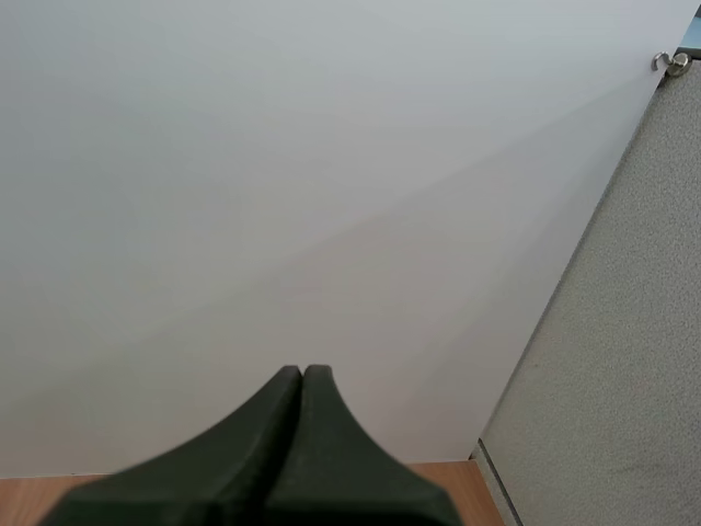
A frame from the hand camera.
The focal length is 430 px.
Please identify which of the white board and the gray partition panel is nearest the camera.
white board
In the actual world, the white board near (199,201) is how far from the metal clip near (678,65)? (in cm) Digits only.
49
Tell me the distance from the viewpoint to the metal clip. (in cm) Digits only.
42
